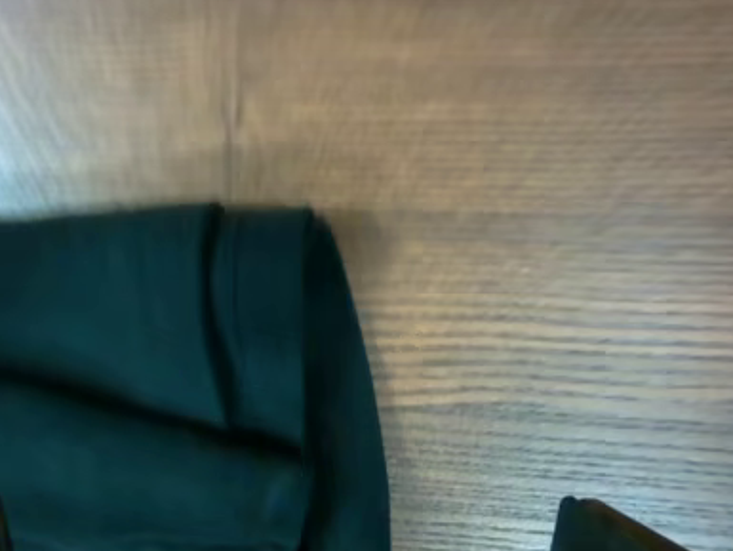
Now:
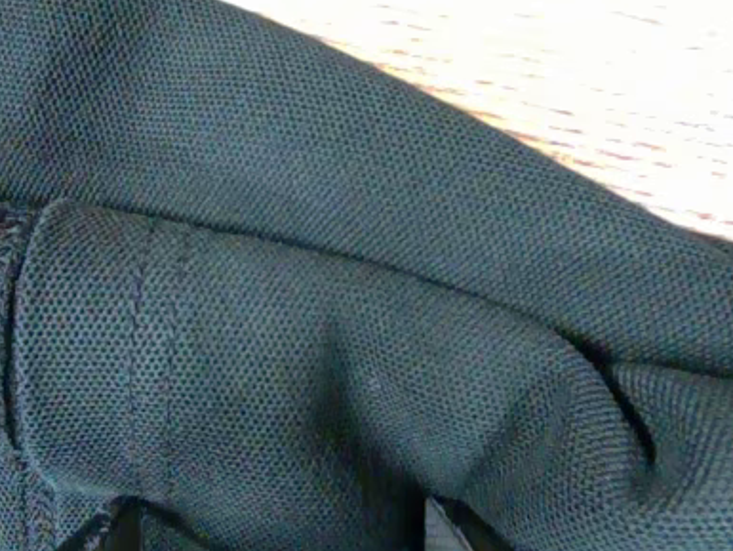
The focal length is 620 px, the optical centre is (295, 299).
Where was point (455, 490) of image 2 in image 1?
moved
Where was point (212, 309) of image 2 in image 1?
out of view
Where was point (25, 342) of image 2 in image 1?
out of view
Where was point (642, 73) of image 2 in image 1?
out of view
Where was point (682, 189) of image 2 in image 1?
out of view
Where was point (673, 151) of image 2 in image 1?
out of view
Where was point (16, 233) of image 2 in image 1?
out of view
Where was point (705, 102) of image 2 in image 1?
out of view
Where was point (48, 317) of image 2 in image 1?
out of view
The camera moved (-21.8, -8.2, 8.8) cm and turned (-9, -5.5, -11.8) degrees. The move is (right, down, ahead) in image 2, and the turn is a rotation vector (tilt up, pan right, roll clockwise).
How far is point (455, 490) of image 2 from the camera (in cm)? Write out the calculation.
In image 1: it moved, so can't triangulate
Depth ≈ 9.2 cm
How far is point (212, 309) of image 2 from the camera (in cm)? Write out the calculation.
In image 1: out of view, so can't triangulate
Depth ≈ 8.7 cm
